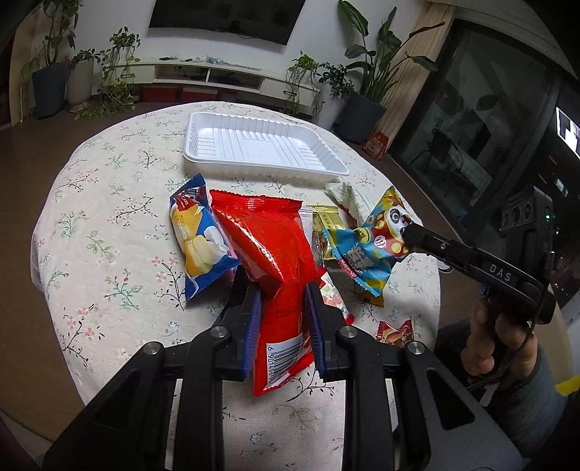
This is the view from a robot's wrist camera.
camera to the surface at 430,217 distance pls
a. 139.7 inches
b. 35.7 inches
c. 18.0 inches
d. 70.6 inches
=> d.
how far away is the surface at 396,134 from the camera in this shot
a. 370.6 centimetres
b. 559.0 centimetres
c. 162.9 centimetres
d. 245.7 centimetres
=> d.
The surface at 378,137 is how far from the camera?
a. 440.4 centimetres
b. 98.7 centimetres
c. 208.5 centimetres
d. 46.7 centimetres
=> c.
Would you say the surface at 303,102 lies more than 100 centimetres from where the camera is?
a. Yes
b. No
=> a.
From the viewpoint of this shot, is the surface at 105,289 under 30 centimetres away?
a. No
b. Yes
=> b.
